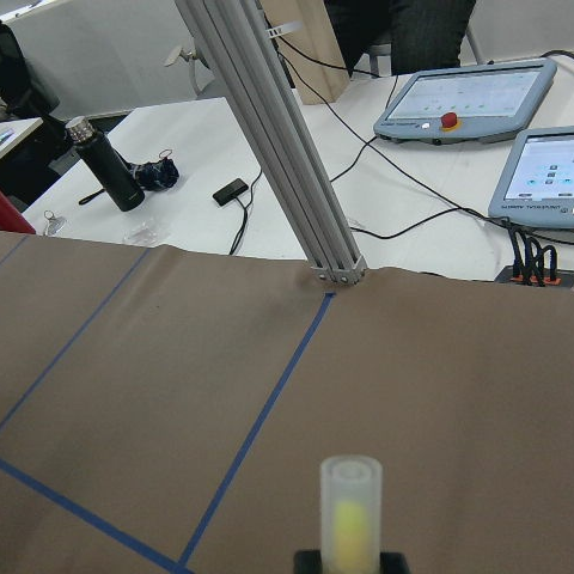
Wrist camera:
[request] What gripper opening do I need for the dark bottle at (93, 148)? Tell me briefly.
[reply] The dark bottle at (93, 148): about 7 cm.
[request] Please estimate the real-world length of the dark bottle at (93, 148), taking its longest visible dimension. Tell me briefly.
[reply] Around 23 cm, longest side.
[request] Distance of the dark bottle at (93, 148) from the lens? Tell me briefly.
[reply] Looks like 121 cm.
